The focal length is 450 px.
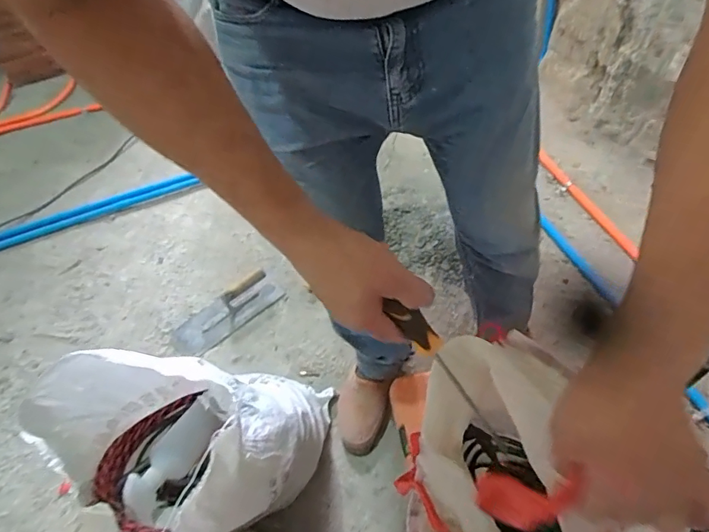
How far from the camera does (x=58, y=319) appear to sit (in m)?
1.139

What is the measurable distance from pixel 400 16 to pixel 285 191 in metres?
0.252

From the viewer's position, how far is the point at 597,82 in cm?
134.6

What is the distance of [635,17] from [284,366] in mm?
1231

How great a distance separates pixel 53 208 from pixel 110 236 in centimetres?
21.0

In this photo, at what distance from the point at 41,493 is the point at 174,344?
371mm

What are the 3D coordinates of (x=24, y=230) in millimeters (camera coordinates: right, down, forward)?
(-972, -106, 1321)

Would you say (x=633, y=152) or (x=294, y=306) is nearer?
(x=294, y=306)

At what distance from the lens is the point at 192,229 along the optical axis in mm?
1298

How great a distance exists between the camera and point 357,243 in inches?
13.20

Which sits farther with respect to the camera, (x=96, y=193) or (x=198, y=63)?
(x=96, y=193)

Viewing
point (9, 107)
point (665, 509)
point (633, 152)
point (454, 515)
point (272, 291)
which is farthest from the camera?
point (9, 107)

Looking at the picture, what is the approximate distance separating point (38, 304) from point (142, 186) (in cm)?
44.4

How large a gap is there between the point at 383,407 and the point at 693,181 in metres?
0.730

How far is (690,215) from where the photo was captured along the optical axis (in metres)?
0.261

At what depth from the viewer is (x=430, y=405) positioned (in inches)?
18.80

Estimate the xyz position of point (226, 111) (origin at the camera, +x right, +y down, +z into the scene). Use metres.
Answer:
(-0.090, -0.109, 0.317)

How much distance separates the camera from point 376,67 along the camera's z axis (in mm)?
480

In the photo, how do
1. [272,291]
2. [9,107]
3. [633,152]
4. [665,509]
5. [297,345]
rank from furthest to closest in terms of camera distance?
[9,107] > [633,152] > [272,291] > [297,345] > [665,509]

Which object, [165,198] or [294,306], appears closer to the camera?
[294,306]

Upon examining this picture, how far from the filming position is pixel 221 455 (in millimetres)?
536

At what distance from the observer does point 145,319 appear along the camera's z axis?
44.00 inches

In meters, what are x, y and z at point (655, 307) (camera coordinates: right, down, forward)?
(0.186, 0.026, 0.278)
